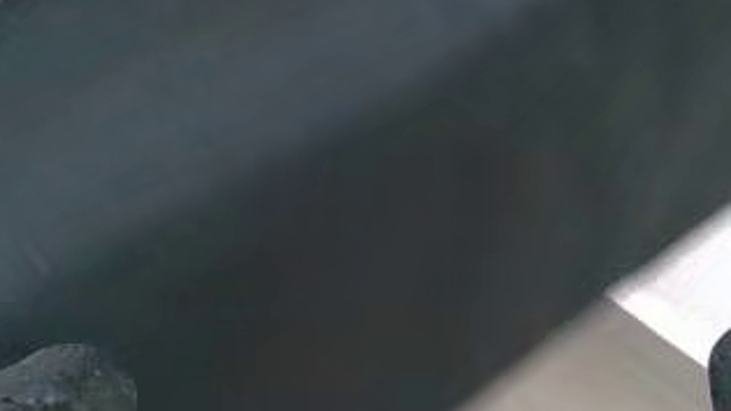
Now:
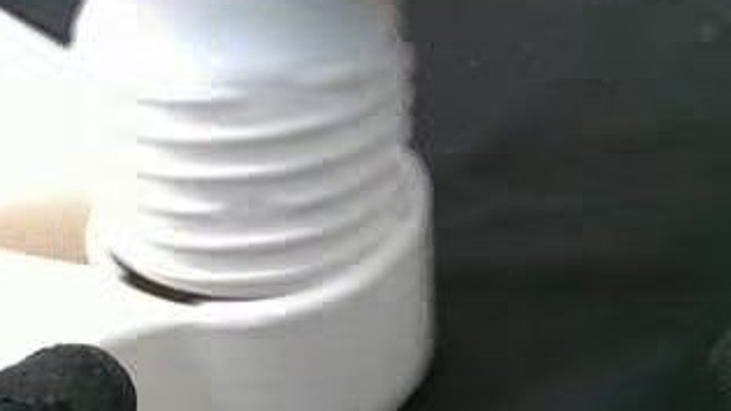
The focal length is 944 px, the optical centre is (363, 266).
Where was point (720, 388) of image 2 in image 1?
on the gripper
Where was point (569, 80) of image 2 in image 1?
out of view
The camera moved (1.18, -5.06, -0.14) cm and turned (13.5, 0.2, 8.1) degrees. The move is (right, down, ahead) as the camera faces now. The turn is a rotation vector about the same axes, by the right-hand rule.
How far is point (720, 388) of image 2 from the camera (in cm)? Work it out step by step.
In image 1: it moves with the camera, so can't triangulate
Estimated depth ≈ 9.9 cm
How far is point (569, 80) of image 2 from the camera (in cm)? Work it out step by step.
In image 1: out of view, so can't triangulate
Estimated depth ≈ 32.8 cm
